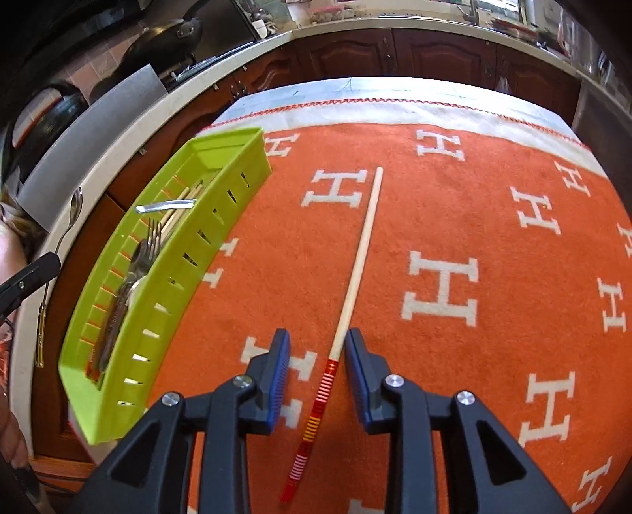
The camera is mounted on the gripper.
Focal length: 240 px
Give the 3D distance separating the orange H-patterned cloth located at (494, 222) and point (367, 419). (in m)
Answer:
0.157
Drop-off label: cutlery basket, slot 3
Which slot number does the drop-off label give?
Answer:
Slot 3
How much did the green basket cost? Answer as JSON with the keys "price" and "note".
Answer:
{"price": null, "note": "The photo can't show what the basket cost."}
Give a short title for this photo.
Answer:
Gripper above a kitchen surface
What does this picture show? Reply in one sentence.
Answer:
A black gripper reaches over an orange cloth with white H shapes, where a single chopstick lies beside a green basket of cutlery, with kitchen counters and cabinets behind.
